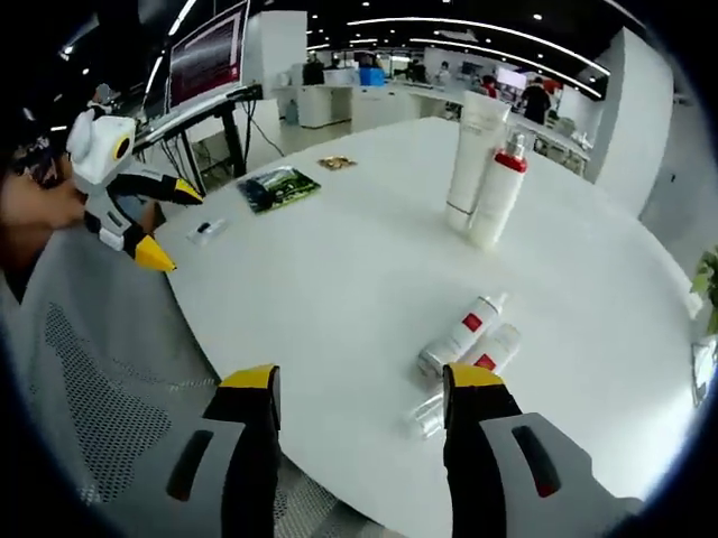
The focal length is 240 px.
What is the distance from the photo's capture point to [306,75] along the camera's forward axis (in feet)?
8.78

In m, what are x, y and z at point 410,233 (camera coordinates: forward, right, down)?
(0.305, 0.064, -0.041)

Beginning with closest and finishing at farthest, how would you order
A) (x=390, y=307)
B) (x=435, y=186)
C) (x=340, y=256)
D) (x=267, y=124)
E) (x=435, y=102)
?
1. (x=390, y=307)
2. (x=340, y=256)
3. (x=435, y=186)
4. (x=267, y=124)
5. (x=435, y=102)

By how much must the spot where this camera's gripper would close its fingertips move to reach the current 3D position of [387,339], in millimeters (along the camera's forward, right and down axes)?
(76, 12, 11)

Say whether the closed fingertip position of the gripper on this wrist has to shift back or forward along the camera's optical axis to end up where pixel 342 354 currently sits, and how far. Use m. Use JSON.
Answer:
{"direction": "forward", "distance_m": 0.066}

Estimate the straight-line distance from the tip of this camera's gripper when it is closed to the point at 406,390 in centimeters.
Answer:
6.8

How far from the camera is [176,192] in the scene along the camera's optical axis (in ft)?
0.73

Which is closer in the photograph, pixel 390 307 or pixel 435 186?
pixel 390 307

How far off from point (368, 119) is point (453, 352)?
310.5cm

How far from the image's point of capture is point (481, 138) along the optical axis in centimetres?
21.2

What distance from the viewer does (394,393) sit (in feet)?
0.56

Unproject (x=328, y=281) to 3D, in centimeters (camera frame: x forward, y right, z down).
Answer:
(25.0, -3.5, 1.8)

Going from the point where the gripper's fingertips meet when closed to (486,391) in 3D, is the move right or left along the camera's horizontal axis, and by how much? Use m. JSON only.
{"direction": "right", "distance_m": 0.038}

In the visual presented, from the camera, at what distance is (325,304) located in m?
0.23

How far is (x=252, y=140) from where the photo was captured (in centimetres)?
162.1

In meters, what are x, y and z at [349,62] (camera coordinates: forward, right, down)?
(3.683, -0.249, -4.322)

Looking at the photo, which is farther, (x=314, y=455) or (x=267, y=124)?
(x=267, y=124)

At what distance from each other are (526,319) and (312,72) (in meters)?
3.96

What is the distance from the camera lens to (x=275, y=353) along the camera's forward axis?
19.2cm

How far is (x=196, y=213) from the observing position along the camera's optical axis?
351 mm

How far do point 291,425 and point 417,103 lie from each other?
3.02m

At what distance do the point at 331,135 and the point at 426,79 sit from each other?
3462mm

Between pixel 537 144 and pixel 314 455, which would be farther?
pixel 537 144

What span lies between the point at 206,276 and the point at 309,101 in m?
3.74

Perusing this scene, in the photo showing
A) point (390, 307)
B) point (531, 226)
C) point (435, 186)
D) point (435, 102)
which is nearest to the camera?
point (390, 307)

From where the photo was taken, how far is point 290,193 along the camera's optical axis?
37.2cm

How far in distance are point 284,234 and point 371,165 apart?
0.844ft
